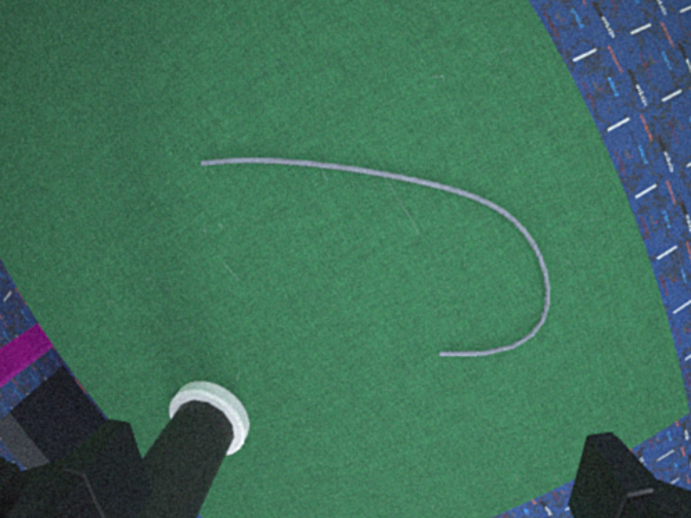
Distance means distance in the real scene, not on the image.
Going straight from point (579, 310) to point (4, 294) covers 1.96m.
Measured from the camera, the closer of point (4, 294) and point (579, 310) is point (579, 310).
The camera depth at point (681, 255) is 1.07m.
